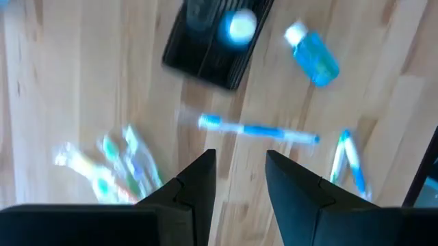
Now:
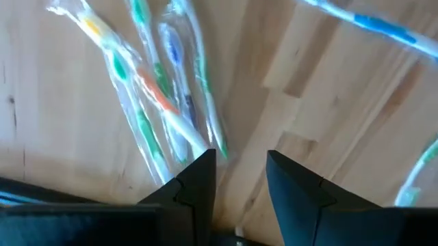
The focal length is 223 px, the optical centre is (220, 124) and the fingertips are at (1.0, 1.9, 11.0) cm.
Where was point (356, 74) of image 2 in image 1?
[258, 159]
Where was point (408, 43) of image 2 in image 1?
[281, 138]
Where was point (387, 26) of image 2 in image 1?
[265, 130]
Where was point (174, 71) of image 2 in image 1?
[139, 180]
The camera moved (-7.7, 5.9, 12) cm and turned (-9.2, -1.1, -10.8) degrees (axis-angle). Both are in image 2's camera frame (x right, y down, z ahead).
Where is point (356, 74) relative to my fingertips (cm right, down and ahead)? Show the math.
Match in image 1: (258, 159)
Lens distortion: small
With the camera's turn undone = (258, 159) rotated by (9.2, 1.1, 10.8) degrees = (258, 130)
Shift in x = 258 - 356 = -98 px
Pixels from centre = 258 - 220 = 38 px
Depth = (focal length × move right - pixels from centre × move ahead) / shift = (223 × (-7.7) - 38 × 12) / (-98) = (-1717.1 - 456) / (-98) = -2173.1 / (-98) = 22.2 cm
Right of the camera ≈ 13.7 cm
Down from the camera ≈ -5.1 cm
Offset = (right, down, depth) - fingertips = (13.7, -5.1, 22.2) - (1.0, 1.9, 11.0) = (12.7, -7.0, 11.2) cm
Between the fingers? no
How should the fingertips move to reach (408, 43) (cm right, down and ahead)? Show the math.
Match in image 1: (281, 138)
Lens distortion: small
With the camera's turn undone = (281, 138) rotated by (9.2, 1.1, 10.8) degrees = (285, 114)
Shift in x = 285 - 408 = -123 px
Pixels from centre = 285 - 220 = 65 px
Depth = (focal length × move right - pixels from centre × move ahead) / shift = (223 × (-7.7) - 65 × 12) / (-123) = (-1717.1 - 780) / (-123) = -2497.1 / (-123) = 20.3 cm
Right of the camera ≈ 17.4 cm
Down from the camera ≈ -7.5 cm
Offset = (right, down, depth) - fingertips = (17.4, -7.5, 20.3) - (1.0, 1.9, 11.0) = (16.4, -9.4, 9.3) cm
Between the fingers? no
